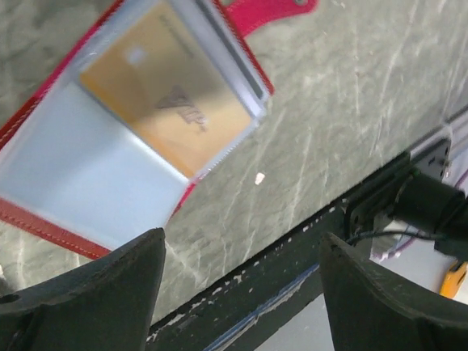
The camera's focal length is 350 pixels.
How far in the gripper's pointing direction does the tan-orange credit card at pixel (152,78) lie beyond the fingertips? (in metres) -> 0.073 meters.
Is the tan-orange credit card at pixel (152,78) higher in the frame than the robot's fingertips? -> Yes.
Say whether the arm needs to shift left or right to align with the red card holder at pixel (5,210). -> Left.
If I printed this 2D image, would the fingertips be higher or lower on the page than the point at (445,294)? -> Higher.
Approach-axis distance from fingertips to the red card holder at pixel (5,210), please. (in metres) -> 0.016 meters.
